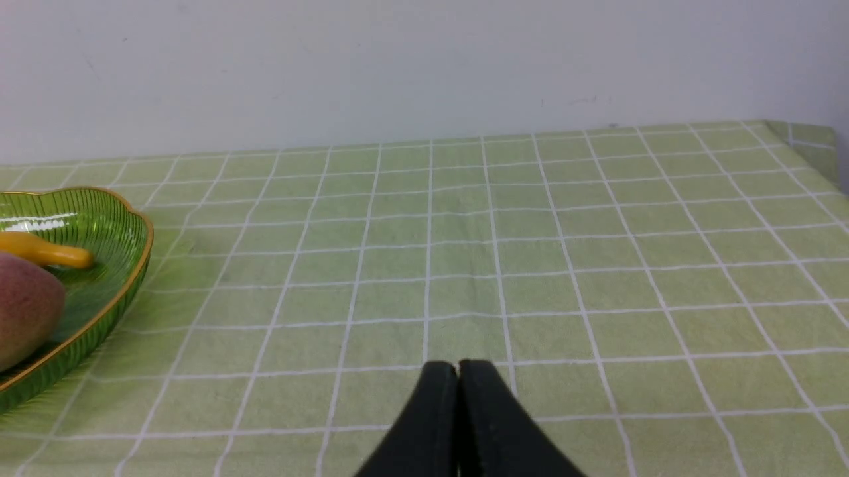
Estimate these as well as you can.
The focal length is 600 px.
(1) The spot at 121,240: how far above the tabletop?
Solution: Approximately 0.7 in.
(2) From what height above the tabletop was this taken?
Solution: Approximately 9.6 in.
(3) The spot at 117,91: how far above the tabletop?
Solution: Approximately 2.5 in.
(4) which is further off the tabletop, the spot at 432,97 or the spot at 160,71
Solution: The spot at 160,71.
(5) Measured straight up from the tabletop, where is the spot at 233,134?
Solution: Approximately 0.6 in.
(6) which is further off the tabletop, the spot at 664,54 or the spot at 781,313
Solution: The spot at 664,54.
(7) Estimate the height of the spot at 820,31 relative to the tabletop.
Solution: Approximately 3.1 in.
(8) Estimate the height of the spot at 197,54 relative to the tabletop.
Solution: Approximately 3.6 in.
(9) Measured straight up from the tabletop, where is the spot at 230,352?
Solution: Approximately 0.0 in.
